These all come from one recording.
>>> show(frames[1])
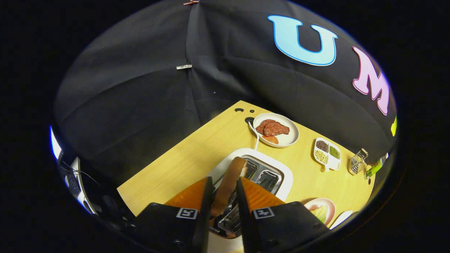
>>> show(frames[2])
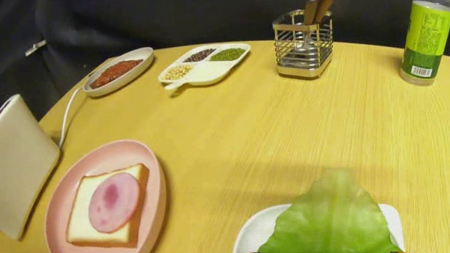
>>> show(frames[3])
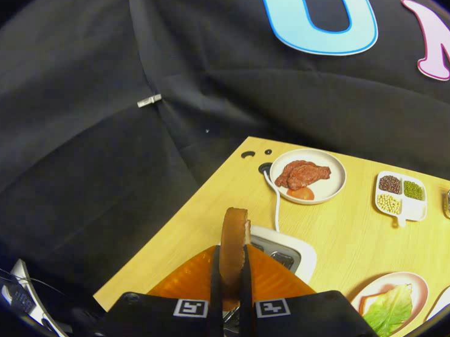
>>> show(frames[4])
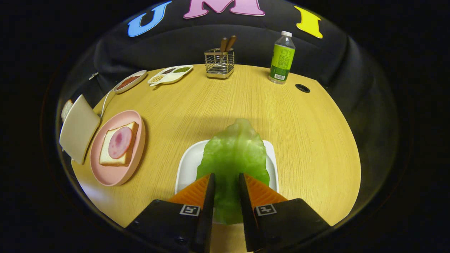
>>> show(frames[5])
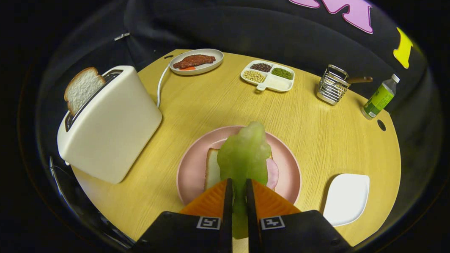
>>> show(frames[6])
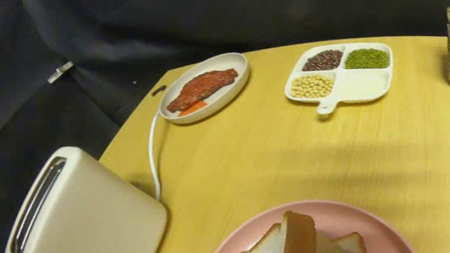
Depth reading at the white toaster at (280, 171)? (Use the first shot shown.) The depth is 161 millimeters.
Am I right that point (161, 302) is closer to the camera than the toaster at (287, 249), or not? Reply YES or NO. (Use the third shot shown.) YES
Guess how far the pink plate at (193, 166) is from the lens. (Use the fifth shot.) About 227 millimeters.
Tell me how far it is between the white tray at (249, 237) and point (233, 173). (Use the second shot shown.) Looks like 91 millimeters.
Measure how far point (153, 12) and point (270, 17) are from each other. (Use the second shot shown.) Around 370 millimeters.
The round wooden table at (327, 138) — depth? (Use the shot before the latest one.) Close to 260 millimeters.
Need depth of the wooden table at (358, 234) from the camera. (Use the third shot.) Looks like 341 millimeters.
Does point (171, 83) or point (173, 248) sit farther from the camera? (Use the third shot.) Point (171, 83) is the more distant one.
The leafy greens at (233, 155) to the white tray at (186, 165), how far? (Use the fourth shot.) 73 millimeters or so.
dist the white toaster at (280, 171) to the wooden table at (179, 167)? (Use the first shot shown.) My estimate is 309 millimeters.
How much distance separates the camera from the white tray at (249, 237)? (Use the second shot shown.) 206 millimeters, roughly.
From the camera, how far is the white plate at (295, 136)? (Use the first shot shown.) It's about 441 millimeters away.
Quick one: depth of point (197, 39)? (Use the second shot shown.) Estimated at 718 millimeters.
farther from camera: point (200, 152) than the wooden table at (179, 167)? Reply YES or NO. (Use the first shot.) YES
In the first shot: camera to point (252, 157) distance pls Close to 187 millimeters.
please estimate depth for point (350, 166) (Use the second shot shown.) The depth is 236 millimeters.
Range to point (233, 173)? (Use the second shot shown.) 281 millimeters.
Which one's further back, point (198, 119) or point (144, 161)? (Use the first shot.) The farther one is point (198, 119).
